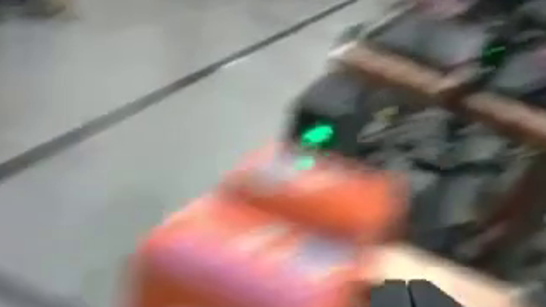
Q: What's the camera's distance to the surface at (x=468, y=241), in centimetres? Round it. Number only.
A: 195
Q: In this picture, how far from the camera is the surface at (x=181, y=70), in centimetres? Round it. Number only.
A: 326
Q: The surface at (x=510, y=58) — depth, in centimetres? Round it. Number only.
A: 154
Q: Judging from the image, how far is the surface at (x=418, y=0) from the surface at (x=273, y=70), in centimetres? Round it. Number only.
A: 197
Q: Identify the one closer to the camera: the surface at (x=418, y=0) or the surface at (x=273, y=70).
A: surface at (x=418, y=0)
